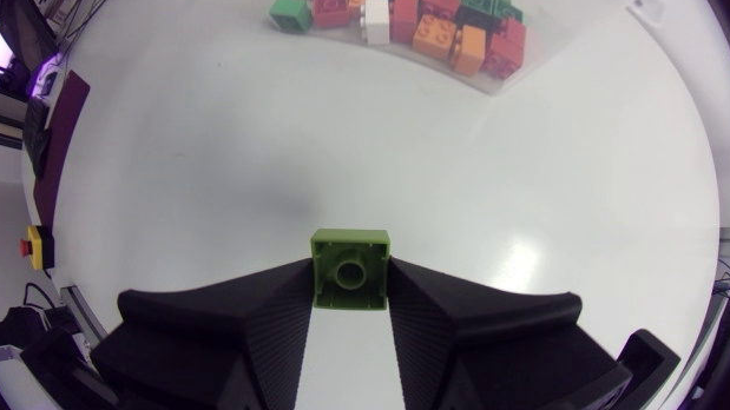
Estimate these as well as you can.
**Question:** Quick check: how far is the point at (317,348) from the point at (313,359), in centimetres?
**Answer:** The distance from the point at (317,348) to the point at (313,359) is 1.4 centimetres.

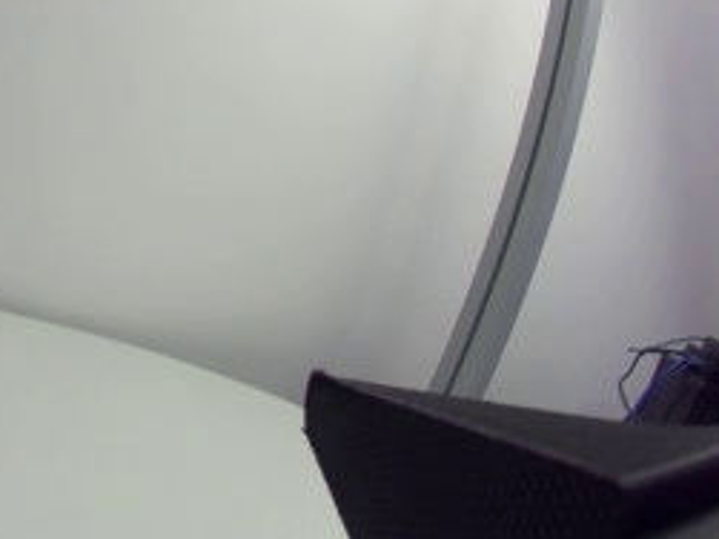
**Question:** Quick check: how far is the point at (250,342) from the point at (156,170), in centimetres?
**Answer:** The distance from the point at (250,342) to the point at (156,170) is 27.8 centimetres.

